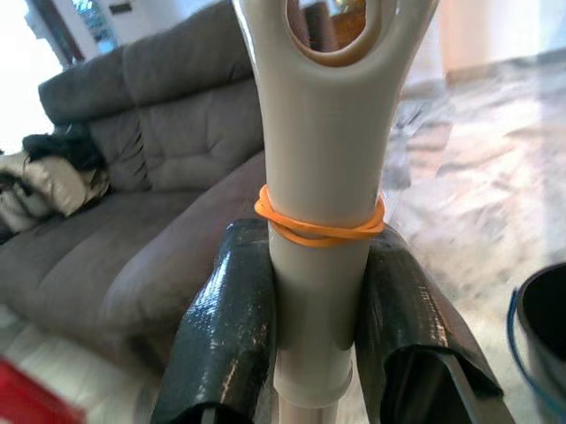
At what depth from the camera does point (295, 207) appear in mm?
63

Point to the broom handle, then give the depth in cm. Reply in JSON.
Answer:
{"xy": [319, 222], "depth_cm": 6.3}

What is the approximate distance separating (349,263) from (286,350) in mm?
30

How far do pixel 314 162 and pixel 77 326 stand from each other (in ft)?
3.464

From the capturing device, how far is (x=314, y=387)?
0.093 m

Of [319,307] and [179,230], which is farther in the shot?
[179,230]

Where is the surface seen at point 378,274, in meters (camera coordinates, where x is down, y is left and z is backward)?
(0.013, -0.019, -0.073)

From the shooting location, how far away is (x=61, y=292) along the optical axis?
0.974 m

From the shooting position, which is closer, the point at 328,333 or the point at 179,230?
the point at 328,333

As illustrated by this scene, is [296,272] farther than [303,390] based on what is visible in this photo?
No

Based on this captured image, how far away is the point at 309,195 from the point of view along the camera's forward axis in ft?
0.201

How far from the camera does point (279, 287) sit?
0.075m

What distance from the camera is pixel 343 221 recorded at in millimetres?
63

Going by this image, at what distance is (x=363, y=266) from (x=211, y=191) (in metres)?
0.864

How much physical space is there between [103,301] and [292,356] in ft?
2.670

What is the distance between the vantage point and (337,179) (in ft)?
0.197

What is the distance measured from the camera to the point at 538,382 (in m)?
0.600

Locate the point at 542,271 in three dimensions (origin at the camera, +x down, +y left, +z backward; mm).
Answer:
(113, -464, -653)
